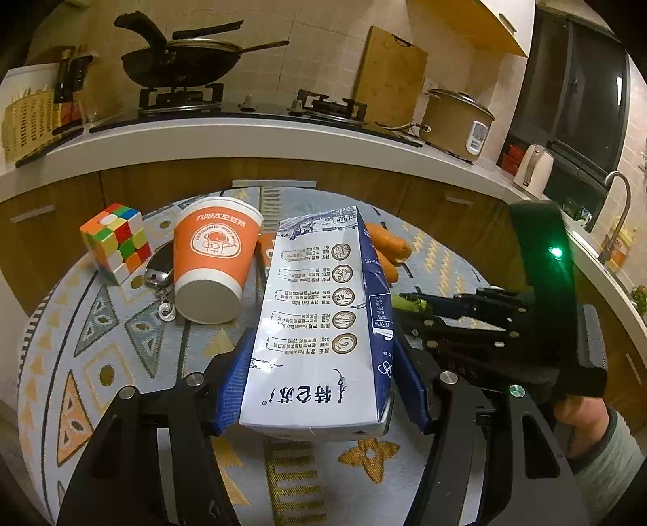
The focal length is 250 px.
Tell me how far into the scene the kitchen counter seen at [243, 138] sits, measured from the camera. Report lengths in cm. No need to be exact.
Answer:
31 cm.
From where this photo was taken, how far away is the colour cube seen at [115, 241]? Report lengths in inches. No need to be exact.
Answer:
7 in.
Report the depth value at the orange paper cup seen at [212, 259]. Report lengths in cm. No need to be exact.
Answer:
17 cm.
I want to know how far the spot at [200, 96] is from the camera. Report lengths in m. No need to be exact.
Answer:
0.45 m.
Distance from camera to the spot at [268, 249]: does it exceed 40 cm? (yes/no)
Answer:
No.
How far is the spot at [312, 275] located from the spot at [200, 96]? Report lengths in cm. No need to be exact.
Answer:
62 cm.
